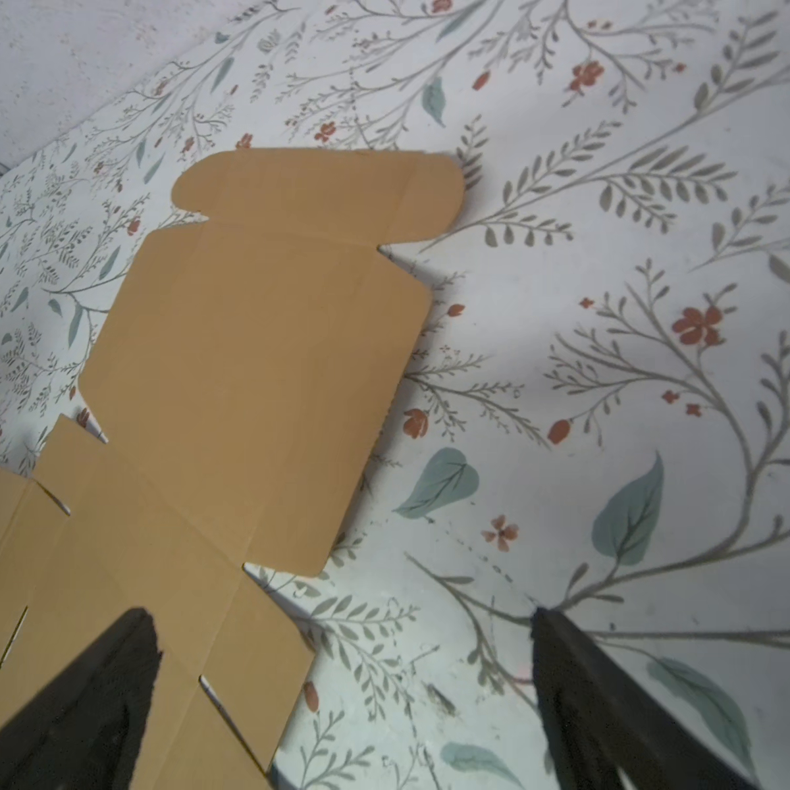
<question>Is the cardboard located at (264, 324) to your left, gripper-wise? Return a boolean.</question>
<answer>true</answer>
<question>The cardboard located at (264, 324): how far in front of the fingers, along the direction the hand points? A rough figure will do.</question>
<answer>approx. 17 centimetres</answer>
